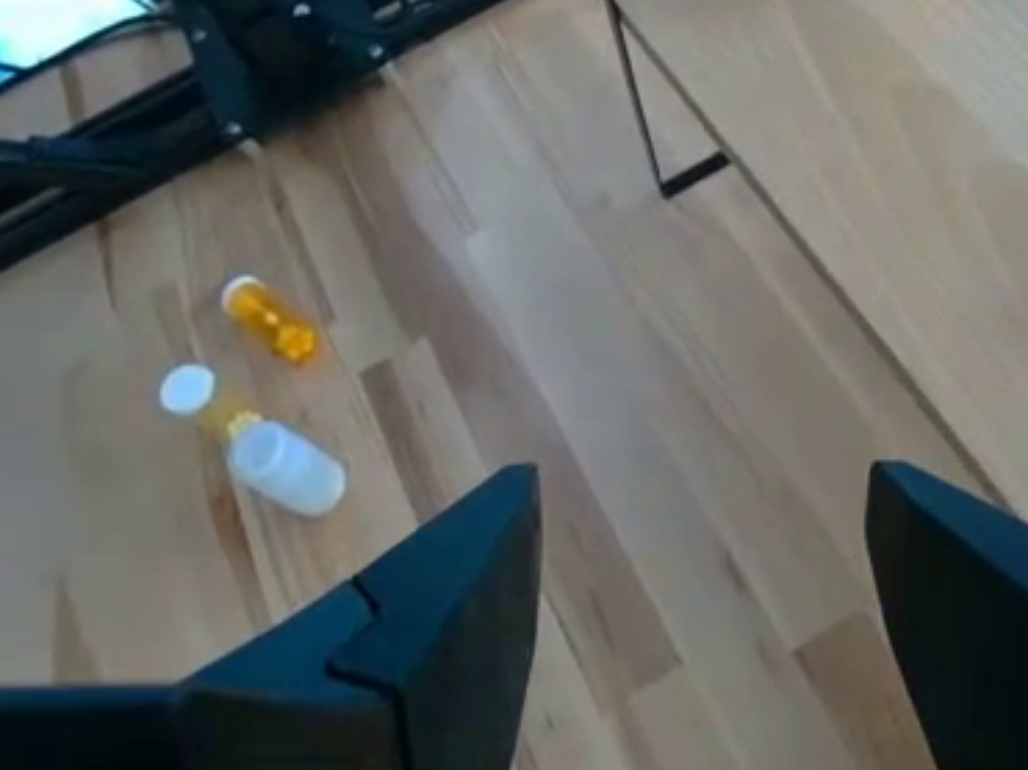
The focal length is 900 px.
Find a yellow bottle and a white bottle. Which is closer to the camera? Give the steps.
Yellow bottle: pixel (256, 306), depth ≈ 52.7 cm
White bottle: pixel (278, 463), depth ≈ 43.3 cm
Compare the depths: 43.3 < 52.7
Closer: white bottle
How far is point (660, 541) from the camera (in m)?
0.438
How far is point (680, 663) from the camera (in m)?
0.411
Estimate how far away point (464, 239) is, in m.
0.545
